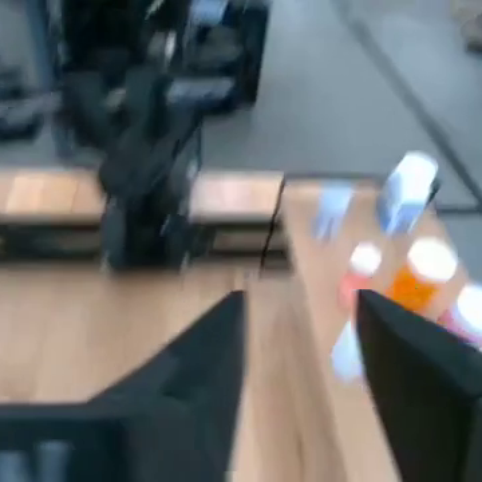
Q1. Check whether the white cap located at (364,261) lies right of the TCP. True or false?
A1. True

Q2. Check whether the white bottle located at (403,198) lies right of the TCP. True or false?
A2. True

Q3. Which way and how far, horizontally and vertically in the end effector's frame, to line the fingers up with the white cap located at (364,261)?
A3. 8.0 cm right, 10.3 cm down

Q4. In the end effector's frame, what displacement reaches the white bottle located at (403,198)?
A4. 13.9 cm right, 6.9 cm down, 35.6 cm forward

